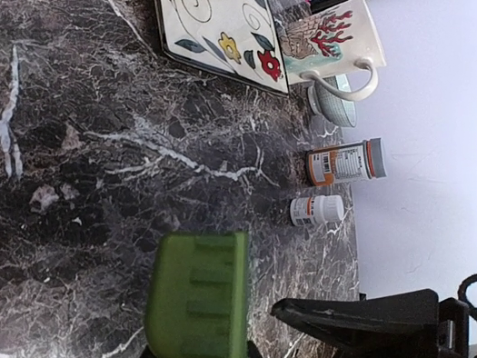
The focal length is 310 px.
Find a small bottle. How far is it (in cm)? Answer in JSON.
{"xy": [322, 209], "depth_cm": 32.4}
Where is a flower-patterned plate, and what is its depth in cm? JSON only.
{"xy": [214, 30], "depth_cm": 26.2}
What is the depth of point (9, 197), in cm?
13.1
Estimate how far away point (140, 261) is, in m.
0.19
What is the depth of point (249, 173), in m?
0.29
